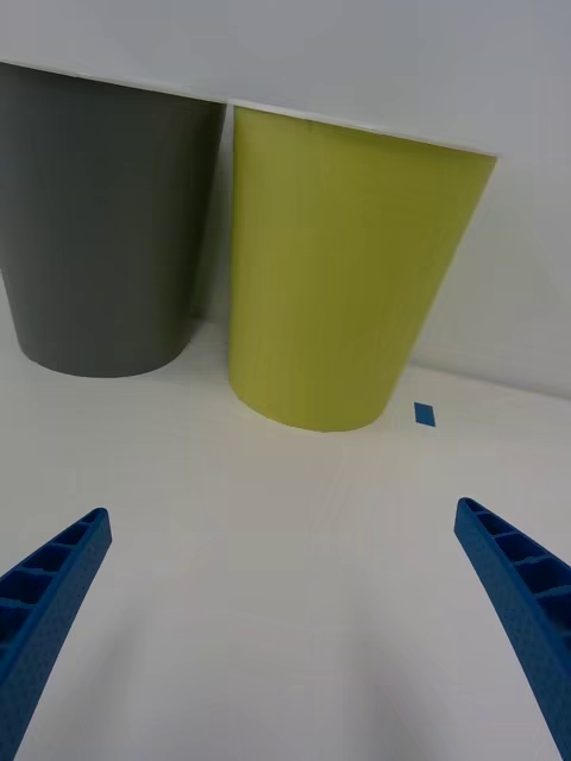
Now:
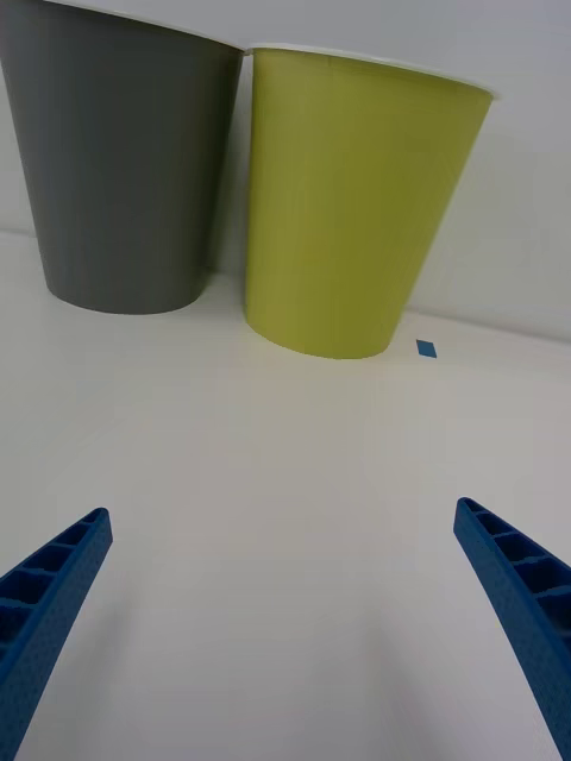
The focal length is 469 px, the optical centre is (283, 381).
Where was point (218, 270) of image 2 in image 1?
[205, 317]
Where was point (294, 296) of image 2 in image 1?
[278, 366]
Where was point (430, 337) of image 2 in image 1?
[429, 399]
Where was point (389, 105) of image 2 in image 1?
[377, 173]
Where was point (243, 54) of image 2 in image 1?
[226, 105]
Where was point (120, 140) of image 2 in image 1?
[90, 203]
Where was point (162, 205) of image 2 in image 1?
[137, 266]
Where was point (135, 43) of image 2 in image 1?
[102, 105]
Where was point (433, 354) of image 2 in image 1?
[431, 423]
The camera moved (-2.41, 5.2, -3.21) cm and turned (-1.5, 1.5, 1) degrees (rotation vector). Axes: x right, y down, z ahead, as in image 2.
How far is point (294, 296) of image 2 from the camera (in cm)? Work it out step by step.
Match in image 1: (278, 366)
Lens distortion: small
With the camera's turn undone = (278, 366) rotated by (1.5, -1.5, -1) degrees = (265, 354)
Parallax in y = 354 - 296 = 58 px
Pixels from centre = 354 - 381 = -27 px
Depth = (focal length · move down - pixels from centre · move ahead) / parallax = (469 · 5.2 - (-27) · (-3.21)) / 58 = (2438.8 - 86.67) / 58 = 2352.13 / 58 = 40.6 cm
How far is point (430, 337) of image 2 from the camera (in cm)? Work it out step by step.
Match in image 1: (429, 399)
Lens distortion: small
With the camera's turn undone = (429, 399) rotated by (1.5, -1.5, -1) degrees = (416, 384)
Parallax in y = 384 - 337 = 47 px
Pixels from centre = 384 - 381 = 3 px
Depth = (focal length · move down - pixels from centre · move ahead) / parallax = (469 · 5.2 - 3 · (-3.21)) / 47 = (2438.8 - (-9.63)) / 47 = 2448.43 / 47 = 52.1 cm
